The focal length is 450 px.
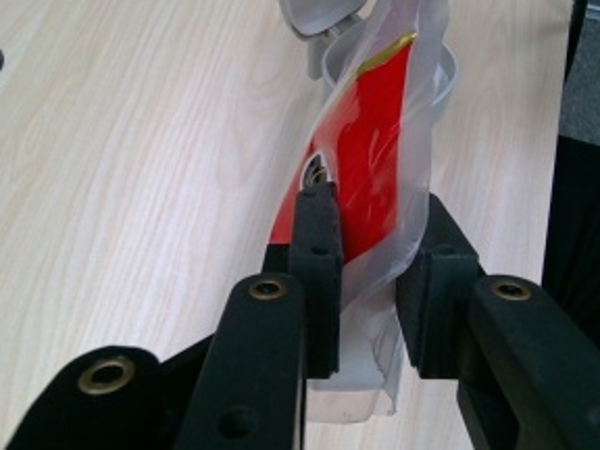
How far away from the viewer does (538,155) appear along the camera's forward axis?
1.169 feet

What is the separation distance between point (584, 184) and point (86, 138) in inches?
18.03

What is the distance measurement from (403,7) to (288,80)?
31.1cm

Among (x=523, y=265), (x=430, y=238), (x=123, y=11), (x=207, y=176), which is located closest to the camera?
(x=430, y=238)

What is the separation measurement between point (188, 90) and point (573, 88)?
101.1 centimetres

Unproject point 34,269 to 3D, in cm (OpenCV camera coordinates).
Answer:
(-20.4, 3.4, 36.1)

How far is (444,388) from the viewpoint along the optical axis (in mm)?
310

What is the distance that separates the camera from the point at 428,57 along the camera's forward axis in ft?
0.304

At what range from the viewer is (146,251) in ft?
1.175

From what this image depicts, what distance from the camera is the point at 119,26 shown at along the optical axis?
42.9 centimetres

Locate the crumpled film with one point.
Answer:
(365,182)

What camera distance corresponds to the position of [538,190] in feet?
1.138

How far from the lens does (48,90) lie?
41.2cm

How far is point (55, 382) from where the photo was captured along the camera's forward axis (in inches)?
2.41

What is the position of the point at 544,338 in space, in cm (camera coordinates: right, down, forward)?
(3.5, 1.6, 6.3)

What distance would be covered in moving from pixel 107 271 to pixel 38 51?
8.95 inches

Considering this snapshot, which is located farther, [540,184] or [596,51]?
[596,51]

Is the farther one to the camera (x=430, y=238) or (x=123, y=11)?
(x=123, y=11)
